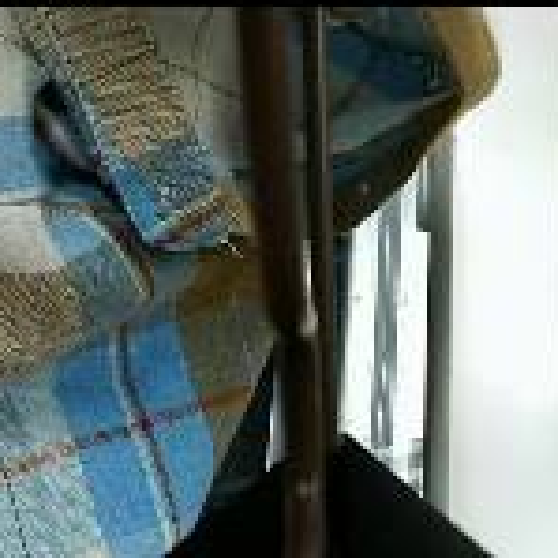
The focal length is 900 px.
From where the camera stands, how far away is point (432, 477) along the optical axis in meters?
0.33

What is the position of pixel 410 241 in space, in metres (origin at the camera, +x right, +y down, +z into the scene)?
(0.053, -0.015, 0.361)

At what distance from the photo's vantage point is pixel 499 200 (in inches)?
15.09

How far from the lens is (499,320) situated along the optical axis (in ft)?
1.20

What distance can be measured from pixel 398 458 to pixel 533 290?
0.10m

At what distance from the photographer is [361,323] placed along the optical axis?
0.34m

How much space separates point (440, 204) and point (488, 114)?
54 mm

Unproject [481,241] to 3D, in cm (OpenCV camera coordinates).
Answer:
(8.4, -1.6, 37.3)

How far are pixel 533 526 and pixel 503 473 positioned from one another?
0.02 m

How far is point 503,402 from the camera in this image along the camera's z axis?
0.35 metres

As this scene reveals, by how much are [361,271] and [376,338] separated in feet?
0.09

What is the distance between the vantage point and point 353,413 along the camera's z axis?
32.8cm

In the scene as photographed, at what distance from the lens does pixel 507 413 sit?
35.1 cm

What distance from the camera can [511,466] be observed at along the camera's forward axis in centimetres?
34.4

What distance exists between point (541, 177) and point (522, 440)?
119mm

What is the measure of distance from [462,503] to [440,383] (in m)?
0.05

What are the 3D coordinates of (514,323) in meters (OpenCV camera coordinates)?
(0.097, 0.018, 0.366)

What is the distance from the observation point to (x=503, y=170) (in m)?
0.39
